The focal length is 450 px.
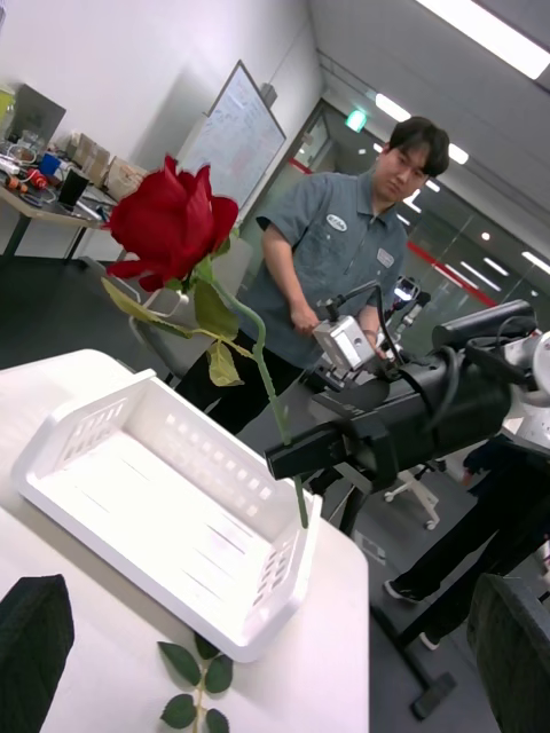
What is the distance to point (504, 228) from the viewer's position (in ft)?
15.460

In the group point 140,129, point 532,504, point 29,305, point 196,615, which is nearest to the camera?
point 196,615

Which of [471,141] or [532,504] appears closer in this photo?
[532,504]

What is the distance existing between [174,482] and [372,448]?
1.582 ft

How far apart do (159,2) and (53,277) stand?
174.8 cm

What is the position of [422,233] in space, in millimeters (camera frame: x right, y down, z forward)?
(1668, -1494, 4993)

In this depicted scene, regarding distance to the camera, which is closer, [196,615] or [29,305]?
[196,615]

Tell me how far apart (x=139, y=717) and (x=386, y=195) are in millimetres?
1336

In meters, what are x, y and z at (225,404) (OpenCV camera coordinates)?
(-0.168, 0.135, 1.596)

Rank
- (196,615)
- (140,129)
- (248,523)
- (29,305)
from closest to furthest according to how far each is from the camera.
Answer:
(196,615), (248,523), (29,305), (140,129)

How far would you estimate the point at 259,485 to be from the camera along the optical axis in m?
0.745

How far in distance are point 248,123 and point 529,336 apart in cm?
390.3

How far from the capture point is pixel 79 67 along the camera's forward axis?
235.3 centimetres

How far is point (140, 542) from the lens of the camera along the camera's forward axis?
584 millimetres

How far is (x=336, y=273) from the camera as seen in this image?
140.4 cm

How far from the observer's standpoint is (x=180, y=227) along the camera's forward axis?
269 mm

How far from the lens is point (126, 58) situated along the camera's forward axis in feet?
8.499

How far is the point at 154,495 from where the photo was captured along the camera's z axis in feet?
2.214

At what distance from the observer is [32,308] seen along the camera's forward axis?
2461 millimetres

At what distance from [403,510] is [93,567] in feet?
10.358

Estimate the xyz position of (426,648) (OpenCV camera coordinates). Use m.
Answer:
(0.714, 1.309, 2.059)

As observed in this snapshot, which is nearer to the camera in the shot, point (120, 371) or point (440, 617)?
point (120, 371)

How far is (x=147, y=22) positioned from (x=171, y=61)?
36.3cm
